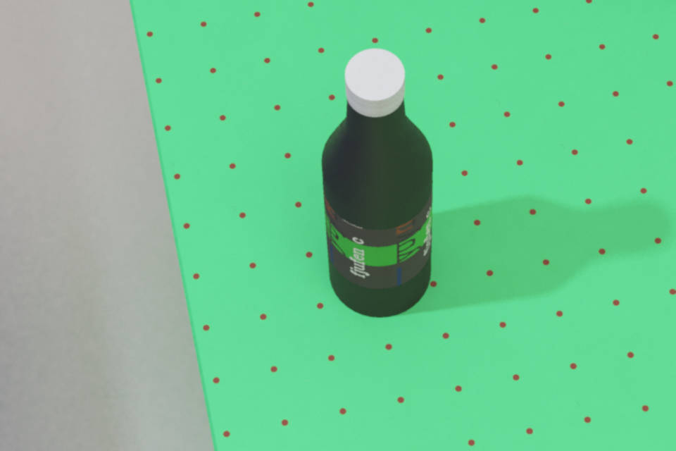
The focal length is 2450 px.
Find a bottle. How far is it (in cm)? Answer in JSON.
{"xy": [377, 193], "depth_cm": 129.5}
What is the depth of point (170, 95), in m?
1.497
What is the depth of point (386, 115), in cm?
124.4
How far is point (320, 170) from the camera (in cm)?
147.1
